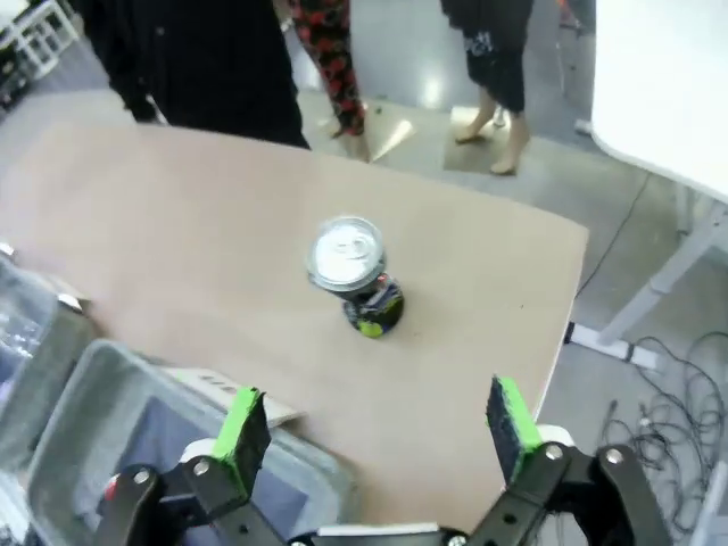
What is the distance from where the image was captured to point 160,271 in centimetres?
47.3

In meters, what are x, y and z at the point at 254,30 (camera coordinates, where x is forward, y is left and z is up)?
(0.723, 0.229, 0.516)

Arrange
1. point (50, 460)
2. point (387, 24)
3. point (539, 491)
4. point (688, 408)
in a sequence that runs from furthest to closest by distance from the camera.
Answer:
1. point (387, 24)
2. point (688, 408)
3. point (50, 460)
4. point (539, 491)

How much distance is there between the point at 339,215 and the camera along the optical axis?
459 mm

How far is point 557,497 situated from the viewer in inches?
3.87

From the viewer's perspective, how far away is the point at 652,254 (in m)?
1.28

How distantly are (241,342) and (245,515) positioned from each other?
0.34 m

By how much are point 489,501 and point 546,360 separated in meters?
0.14

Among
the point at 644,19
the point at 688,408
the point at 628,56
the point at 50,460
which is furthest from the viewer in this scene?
the point at 688,408

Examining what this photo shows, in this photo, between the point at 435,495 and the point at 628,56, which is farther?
the point at 628,56

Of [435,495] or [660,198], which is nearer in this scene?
[435,495]

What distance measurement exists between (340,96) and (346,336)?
122.5 centimetres

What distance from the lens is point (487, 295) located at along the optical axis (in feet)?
1.27

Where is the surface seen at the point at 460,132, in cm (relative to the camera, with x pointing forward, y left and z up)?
(162.3, -39.7, 61.9)

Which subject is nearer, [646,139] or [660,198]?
[646,139]

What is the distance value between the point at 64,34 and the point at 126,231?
5.20 meters

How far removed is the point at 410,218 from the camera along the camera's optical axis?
44.1 centimetres

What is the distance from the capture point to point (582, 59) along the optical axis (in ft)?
5.79

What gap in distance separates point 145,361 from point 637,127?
0.65m

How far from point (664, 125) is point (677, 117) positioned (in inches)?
1.59

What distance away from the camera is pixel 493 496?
0.999 feet

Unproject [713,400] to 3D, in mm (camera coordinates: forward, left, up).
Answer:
(1024, -1215, -419)

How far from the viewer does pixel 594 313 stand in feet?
4.06
